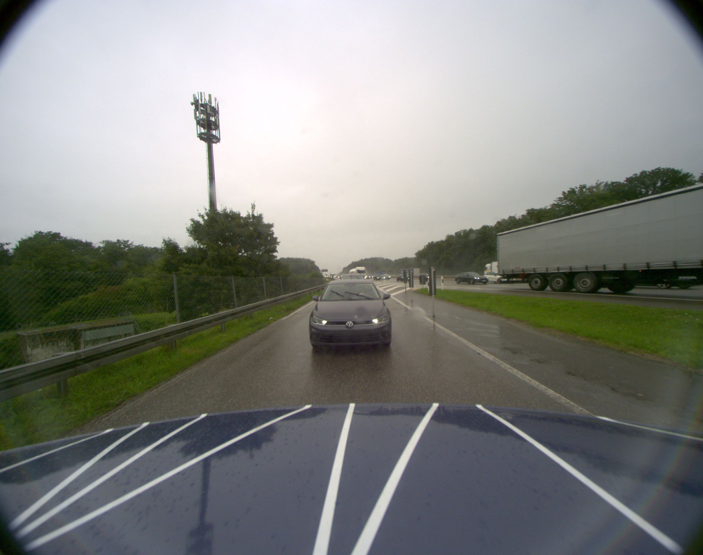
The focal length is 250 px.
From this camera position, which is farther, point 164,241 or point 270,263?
point 270,263

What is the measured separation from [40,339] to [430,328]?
38487mm

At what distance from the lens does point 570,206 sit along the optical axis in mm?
69062

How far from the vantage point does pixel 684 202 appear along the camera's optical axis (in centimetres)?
886

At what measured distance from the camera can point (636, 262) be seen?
10204 millimetres

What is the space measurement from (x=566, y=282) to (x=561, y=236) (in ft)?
8.13

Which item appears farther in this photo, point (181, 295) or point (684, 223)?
point (181, 295)

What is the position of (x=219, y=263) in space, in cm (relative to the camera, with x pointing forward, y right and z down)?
(1470, -796, -100)

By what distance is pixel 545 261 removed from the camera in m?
14.1

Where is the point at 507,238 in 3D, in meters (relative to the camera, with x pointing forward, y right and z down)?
(16.86, 10.57, -2.87)

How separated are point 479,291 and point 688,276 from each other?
8.15 metres

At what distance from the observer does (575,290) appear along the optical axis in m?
14.7

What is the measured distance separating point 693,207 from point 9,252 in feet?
440

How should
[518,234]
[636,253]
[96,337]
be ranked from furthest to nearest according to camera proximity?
[96,337] > [518,234] > [636,253]

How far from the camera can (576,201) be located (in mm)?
65913

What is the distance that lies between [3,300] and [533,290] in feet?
257

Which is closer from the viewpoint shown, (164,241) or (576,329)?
(576,329)

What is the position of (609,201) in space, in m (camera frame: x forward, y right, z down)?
(62.44, 64.82, -19.92)

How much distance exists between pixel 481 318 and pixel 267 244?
47.9 feet

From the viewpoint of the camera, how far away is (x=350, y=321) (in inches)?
188

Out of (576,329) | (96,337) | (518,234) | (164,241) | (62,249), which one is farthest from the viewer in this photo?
(62,249)

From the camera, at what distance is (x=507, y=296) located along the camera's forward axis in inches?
481

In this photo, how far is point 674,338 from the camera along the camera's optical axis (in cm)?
538
